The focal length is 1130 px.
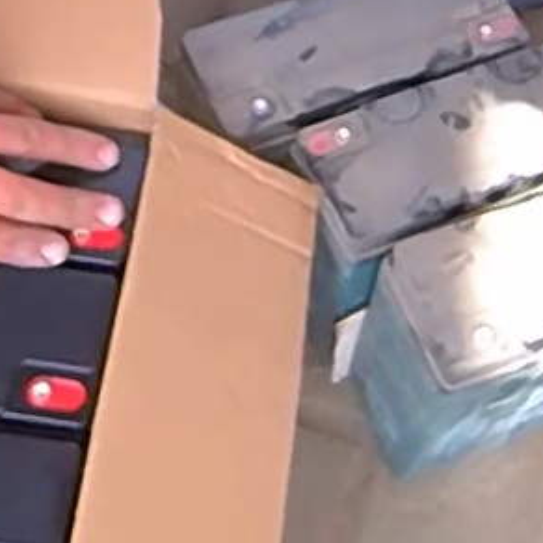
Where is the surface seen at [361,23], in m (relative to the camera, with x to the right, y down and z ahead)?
(0.047, -0.131, 0.594)

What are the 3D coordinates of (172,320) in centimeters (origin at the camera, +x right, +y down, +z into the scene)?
(-4.4, 2.2, 49.3)

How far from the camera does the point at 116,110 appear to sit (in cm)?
52.6

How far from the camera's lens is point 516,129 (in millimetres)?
570

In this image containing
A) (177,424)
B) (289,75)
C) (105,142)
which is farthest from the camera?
(289,75)

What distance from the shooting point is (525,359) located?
0.525 m

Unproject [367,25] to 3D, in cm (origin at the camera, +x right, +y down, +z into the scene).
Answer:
(5.0, -13.0, 59.3)

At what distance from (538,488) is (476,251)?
0.637 ft

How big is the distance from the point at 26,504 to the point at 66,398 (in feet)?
0.157

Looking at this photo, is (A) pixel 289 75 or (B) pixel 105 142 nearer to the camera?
(B) pixel 105 142

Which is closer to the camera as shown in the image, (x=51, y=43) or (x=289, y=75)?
(x=51, y=43)

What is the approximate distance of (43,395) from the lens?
1.574 feet

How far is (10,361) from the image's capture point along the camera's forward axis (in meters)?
0.485

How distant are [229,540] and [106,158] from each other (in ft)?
0.603

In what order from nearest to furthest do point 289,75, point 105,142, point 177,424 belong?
point 177,424
point 105,142
point 289,75

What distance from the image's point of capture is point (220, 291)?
20.10 inches

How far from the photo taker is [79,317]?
49.9 centimetres

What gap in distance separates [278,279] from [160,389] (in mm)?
88

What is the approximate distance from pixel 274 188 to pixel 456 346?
0.117 m

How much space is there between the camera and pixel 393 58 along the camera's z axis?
1.925 ft

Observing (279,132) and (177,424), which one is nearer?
(177,424)

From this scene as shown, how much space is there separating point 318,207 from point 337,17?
4.25 inches

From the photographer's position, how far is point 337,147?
56.8 centimetres
